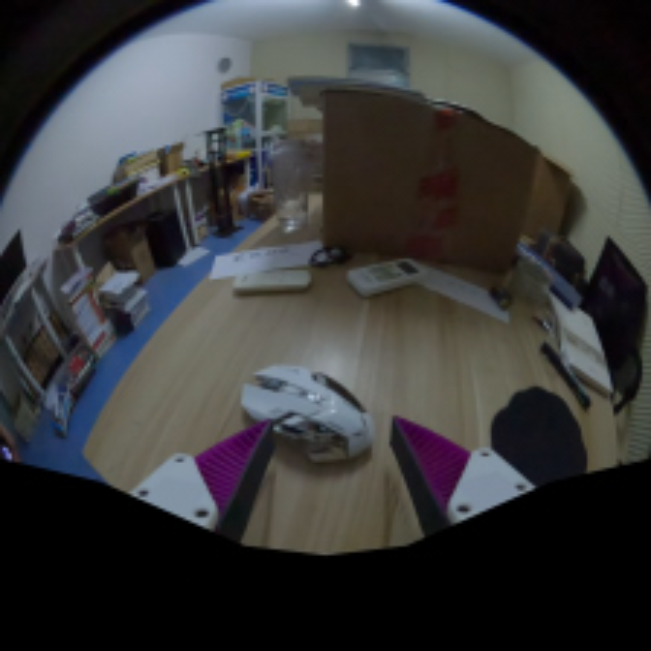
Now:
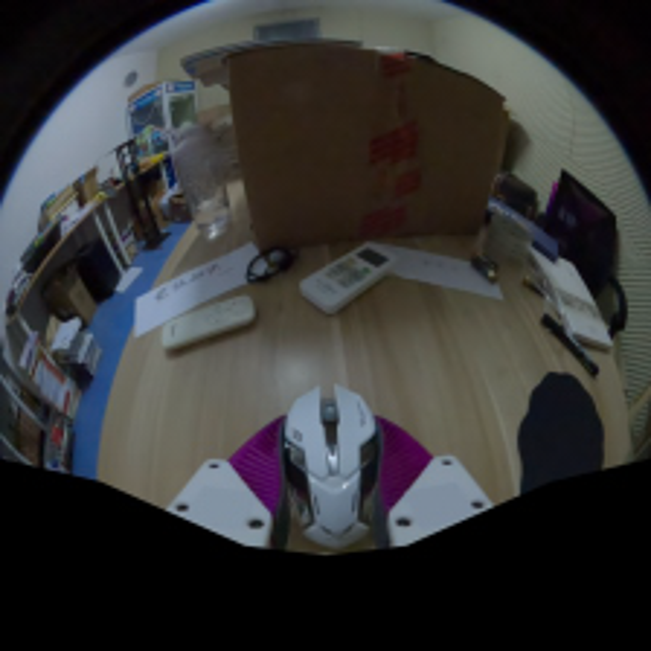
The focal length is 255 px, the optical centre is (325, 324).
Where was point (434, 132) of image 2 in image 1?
[472, 178]
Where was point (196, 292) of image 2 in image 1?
[267, 262]
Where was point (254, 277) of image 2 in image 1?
[315, 262]
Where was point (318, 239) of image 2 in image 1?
[370, 249]
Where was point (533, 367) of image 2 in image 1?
[520, 378]
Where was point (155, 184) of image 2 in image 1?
[237, 178]
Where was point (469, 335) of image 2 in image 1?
[468, 338]
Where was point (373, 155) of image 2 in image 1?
[421, 190]
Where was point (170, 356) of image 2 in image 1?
[235, 295]
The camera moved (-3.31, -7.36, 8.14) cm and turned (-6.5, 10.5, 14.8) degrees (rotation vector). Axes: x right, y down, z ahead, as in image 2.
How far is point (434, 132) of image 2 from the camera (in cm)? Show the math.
In image 1: (472, 178)
Lens distortion: too large to triangulate
Depth ≈ 24.4 cm
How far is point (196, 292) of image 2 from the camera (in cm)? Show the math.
In image 1: (267, 262)
Lens distortion: too large to triangulate
Depth ≈ 32.0 cm
